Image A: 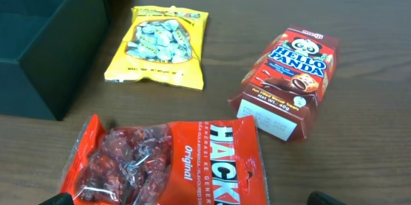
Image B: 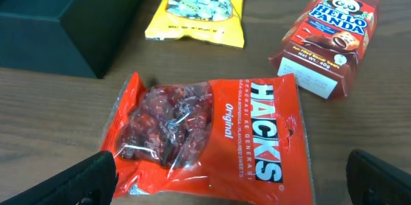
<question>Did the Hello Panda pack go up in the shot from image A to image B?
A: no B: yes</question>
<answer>B: yes</answer>
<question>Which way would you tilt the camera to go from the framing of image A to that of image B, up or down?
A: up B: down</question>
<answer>B: down</answer>
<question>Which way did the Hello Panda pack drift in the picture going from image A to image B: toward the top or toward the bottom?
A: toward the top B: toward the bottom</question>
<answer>A: toward the top</answer>
